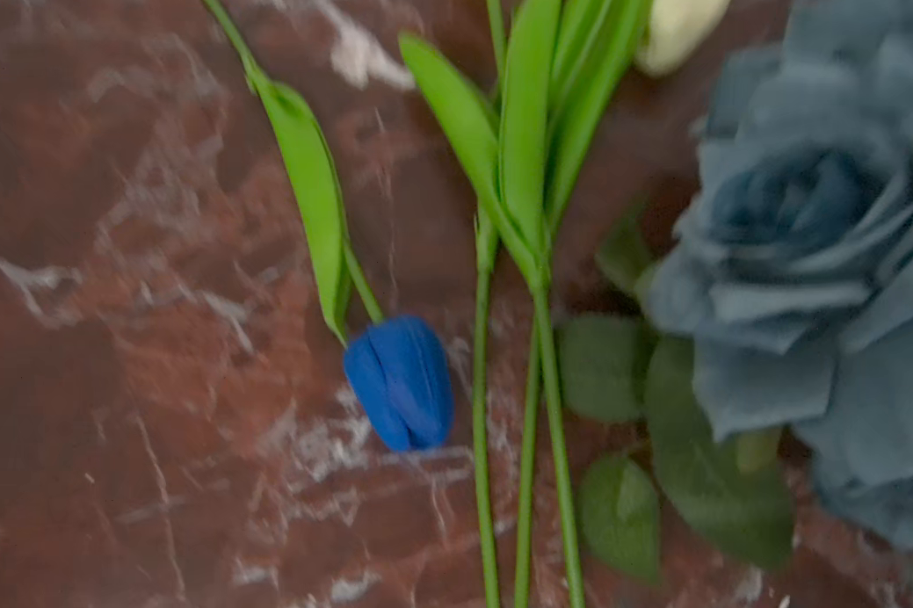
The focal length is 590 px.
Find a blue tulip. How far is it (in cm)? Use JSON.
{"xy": [395, 358], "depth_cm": 19.9}
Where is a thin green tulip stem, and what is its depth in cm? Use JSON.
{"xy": [542, 303], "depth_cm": 21.6}
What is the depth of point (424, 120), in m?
0.253
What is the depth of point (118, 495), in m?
0.225
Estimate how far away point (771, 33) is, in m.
0.255
